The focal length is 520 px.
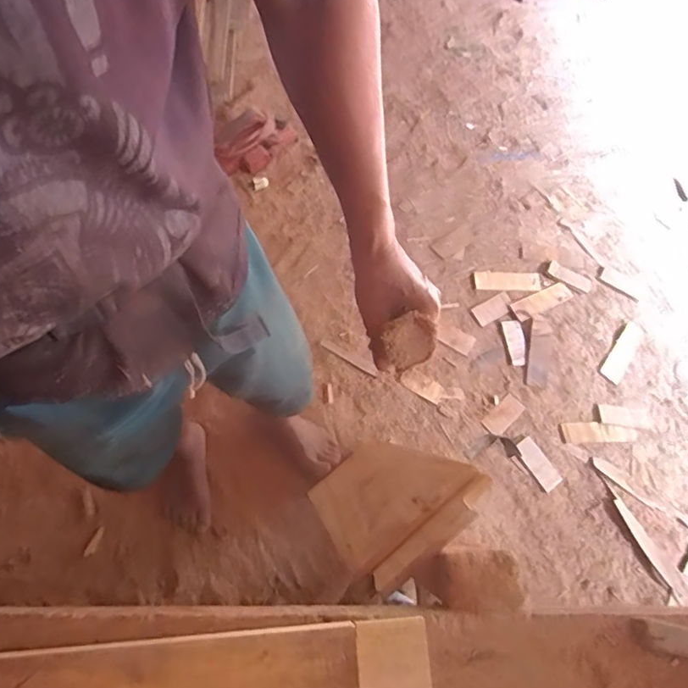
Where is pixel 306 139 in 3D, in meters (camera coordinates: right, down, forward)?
(-0.109, -0.592, 1.516)

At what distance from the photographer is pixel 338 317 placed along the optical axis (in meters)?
1.343

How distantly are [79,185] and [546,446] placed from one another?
3.957 ft

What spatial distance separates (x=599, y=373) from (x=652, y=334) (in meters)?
0.220

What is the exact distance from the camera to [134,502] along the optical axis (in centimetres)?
113.1

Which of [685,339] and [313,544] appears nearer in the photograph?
[313,544]

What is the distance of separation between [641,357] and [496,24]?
120.6 cm

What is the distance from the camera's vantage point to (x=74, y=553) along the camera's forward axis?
107.4 cm

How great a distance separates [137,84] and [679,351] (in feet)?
4.890

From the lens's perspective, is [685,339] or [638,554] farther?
[685,339]

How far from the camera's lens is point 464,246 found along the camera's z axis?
1.439 meters

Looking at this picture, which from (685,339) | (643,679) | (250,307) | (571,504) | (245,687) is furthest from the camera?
(685,339)

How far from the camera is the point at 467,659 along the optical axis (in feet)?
1.436

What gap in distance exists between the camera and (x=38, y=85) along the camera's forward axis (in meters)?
0.182

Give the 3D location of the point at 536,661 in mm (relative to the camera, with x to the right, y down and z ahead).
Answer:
(160, 264, 439)

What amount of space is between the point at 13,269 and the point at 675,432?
4.573 ft

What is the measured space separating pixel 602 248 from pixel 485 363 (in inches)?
20.46

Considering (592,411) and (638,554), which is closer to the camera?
(638,554)

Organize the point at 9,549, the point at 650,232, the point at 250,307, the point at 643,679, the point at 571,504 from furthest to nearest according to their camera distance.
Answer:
the point at 650,232 > the point at 571,504 > the point at 9,549 > the point at 250,307 > the point at 643,679

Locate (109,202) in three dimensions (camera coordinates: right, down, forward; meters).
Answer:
(-0.109, -0.066, 0.244)

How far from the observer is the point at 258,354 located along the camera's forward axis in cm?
68.6

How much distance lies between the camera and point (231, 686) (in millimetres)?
390

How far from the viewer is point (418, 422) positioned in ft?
4.031
